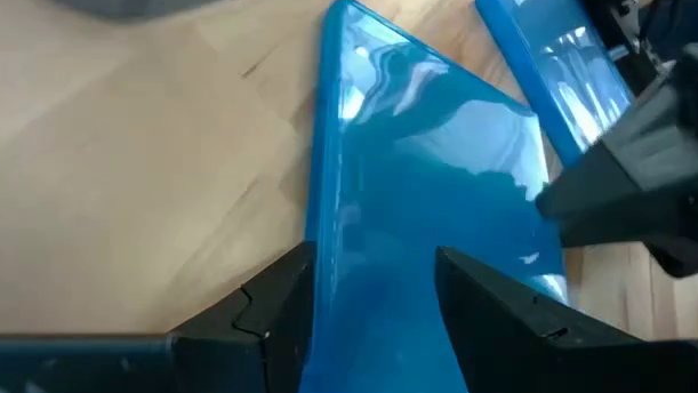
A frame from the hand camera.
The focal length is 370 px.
The real-world distance between the spot at 550,90 and the spot at 190,170 is approximately 20.6 centimetres.
From the viewpoint of this photo, the spot at 529,70 is 21.3 centimetres away.
Looking through the camera, the spot at 466,362 is about 8.6 centimetres away.
The camera sees the spot at 103,40 at a depth of 8.8 centimetres.
In camera coordinates, the spot at 336,30 has a depth of 12.6 centimetres.
The range from the camera to the spot at 550,90 is 21.4 centimetres.
